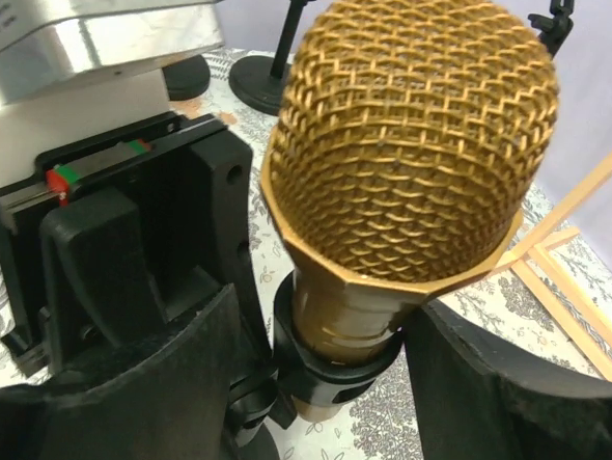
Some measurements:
Q: I'm aiming for the pale yellow microphone located at 412,131: left or right from here?
A: right
Q: What's the z-distance of the pale yellow microphone located at 412,131 from the camera?
A: 7.1 centimetres
